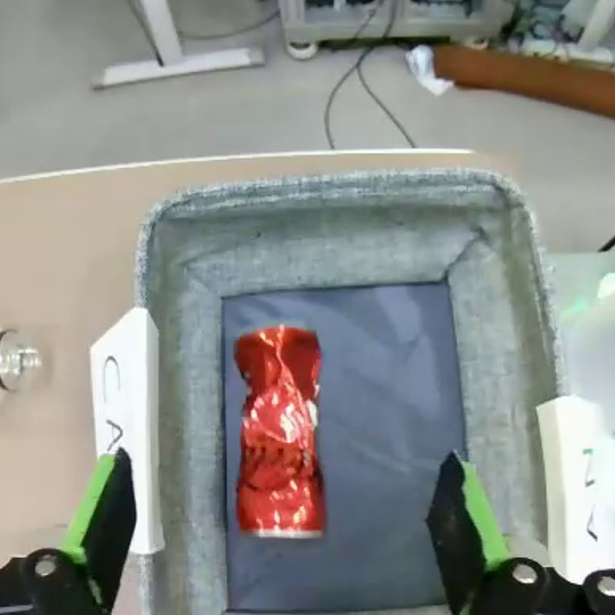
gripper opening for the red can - 43 mm
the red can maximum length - 118 mm
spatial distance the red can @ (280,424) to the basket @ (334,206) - 131 mm
